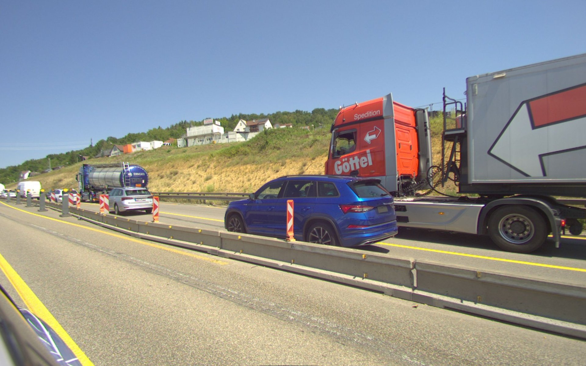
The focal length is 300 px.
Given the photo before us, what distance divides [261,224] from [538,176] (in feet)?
18.7

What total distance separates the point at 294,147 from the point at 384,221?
84.6ft

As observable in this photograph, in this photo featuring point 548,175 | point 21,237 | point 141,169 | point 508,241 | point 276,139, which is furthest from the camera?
point 276,139

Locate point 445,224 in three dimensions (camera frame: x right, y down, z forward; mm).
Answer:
(3655, 971, 7105)

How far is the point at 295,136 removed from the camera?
33499mm

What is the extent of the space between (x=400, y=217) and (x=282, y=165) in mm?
22810

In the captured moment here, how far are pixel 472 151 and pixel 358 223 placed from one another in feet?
12.2

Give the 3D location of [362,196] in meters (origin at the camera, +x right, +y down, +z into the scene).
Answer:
(1.34, 0.26, 5.51)

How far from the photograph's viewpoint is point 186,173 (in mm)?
42055

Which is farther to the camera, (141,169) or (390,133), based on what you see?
(141,169)

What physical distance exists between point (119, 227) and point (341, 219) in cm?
811

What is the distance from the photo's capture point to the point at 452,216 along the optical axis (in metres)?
7.00

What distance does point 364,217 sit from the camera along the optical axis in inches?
209

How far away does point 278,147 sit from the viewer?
32.1 metres

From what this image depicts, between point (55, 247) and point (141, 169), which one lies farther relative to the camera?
point (141, 169)

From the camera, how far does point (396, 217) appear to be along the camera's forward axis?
5244 millimetres

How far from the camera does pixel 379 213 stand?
5.26 m

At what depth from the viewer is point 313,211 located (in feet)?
19.8

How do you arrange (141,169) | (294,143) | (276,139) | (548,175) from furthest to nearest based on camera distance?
(276,139), (294,143), (141,169), (548,175)

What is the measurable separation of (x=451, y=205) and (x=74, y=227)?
43.6ft

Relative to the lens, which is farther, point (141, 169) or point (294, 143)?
point (294, 143)

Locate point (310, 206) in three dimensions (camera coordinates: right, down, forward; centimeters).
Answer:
(44, 48, 608)

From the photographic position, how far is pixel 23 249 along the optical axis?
7.57 m
